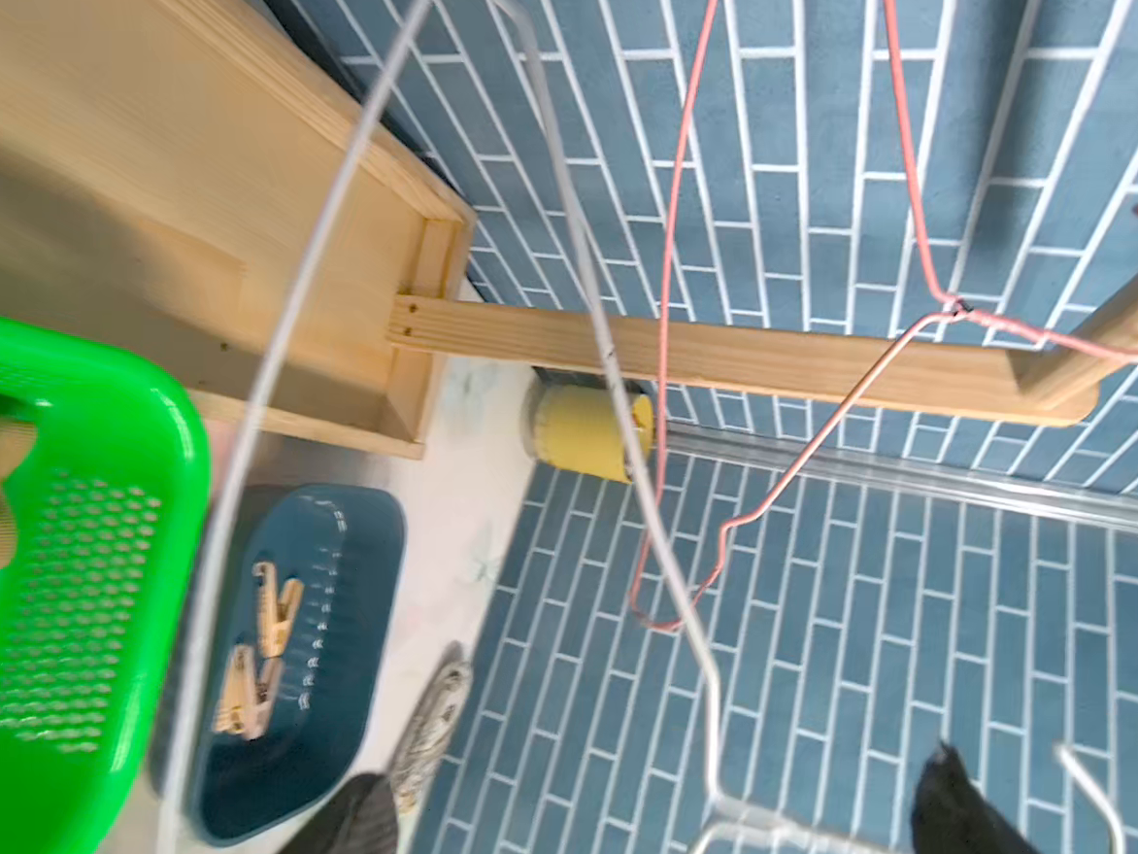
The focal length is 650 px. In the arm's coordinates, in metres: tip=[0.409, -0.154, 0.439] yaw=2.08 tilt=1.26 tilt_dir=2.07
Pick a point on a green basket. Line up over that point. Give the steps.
Green basket: at (7, 695)
Going straight down, the gripper lands: left of the image
Error right in the image ≈ 0.069 m
Error up in the image ≈ -0.201 m
Image right, in the arm's axes = (cos(yaw), sin(yaw)) = (cos(2.08), sin(2.08)) = (-0.487, 0.873)
Image up, in the arm's axes = (-sin(yaw), cos(yaw)) = (-0.873, -0.487)
Move = error right × image right + error up × image up = 0.069 × (-0.487, 0.873) + (-0.201) × (-0.873, -0.487) = (0.142, 0.158) m
New position = tip + move = (0.409, -0.154) + (0.142, 0.158) = (0.551, 0.004) m
Distance to move = √(0.142² + 0.158²) = 0.212 m
Lined up before moving (within 0.02 m)? 0.212 ≥ 0.02, so no
